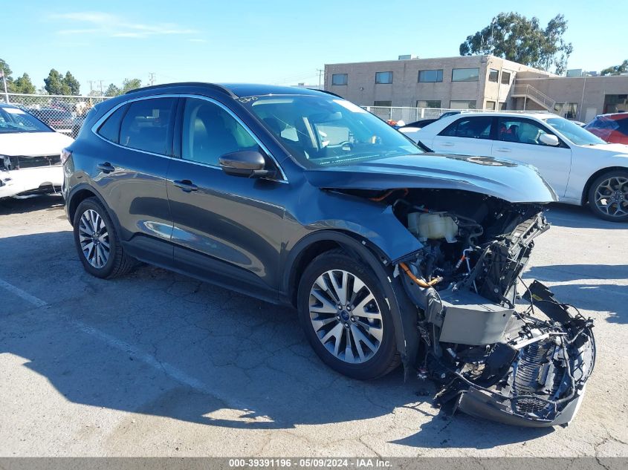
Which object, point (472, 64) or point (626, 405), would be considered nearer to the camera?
point (626, 405)

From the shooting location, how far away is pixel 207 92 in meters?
4.34

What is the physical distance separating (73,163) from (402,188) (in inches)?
154

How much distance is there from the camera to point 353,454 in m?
2.83

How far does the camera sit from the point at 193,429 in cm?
304

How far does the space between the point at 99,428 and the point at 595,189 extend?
8.60 m

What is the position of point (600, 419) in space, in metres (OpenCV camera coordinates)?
(1.75, 1.13, 3.14)

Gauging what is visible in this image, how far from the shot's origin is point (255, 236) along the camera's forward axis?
3883mm

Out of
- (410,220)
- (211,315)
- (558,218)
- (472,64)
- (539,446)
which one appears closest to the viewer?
(539,446)

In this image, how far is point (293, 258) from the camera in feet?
12.0

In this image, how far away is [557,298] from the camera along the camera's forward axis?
507 centimetres

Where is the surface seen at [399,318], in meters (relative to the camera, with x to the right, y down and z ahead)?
(0.52, 0.51, 3.13)

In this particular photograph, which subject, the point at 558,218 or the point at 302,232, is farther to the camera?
the point at 558,218

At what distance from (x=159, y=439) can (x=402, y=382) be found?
162cm

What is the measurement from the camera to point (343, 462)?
2771mm

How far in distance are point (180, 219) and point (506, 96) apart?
5114cm

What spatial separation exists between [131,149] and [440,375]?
3531 millimetres

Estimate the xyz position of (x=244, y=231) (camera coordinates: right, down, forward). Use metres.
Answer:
(-0.54, -0.03, 3.94)

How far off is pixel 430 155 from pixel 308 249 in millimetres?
1421

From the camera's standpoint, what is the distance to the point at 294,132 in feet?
13.3

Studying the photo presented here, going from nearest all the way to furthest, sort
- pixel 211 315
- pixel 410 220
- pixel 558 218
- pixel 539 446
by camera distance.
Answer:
pixel 539 446 < pixel 410 220 < pixel 211 315 < pixel 558 218

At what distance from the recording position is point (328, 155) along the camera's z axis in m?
3.99

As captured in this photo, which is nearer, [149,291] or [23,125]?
[149,291]
